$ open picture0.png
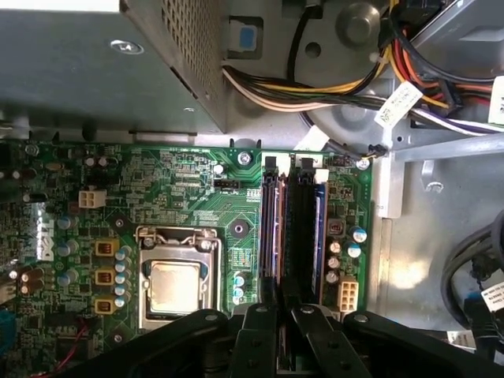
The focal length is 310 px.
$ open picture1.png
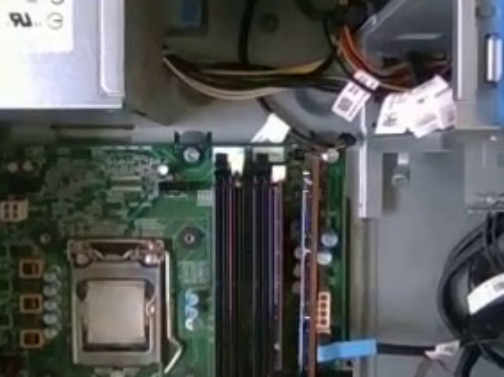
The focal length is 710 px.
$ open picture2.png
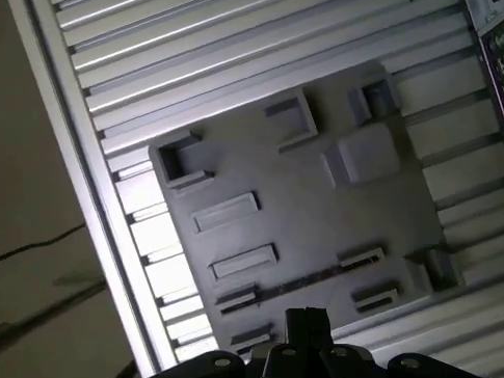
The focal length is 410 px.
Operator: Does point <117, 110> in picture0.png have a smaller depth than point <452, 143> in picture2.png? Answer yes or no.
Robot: yes
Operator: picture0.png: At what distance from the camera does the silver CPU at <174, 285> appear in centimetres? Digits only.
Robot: 19.1
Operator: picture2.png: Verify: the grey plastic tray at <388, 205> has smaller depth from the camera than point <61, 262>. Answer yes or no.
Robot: yes
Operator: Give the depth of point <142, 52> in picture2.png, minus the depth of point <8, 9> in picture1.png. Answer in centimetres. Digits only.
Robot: 15.1
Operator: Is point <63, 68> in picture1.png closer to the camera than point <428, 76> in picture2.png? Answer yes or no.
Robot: yes
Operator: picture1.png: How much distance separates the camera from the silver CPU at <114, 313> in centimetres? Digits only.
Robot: 36.4
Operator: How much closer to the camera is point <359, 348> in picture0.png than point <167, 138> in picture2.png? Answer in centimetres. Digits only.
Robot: 22.5
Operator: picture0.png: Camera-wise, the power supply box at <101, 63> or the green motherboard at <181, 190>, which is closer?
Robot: power supply box
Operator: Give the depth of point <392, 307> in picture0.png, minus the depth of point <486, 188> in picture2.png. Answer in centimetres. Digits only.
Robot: -13.9
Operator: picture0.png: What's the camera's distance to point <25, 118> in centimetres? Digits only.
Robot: 16.5
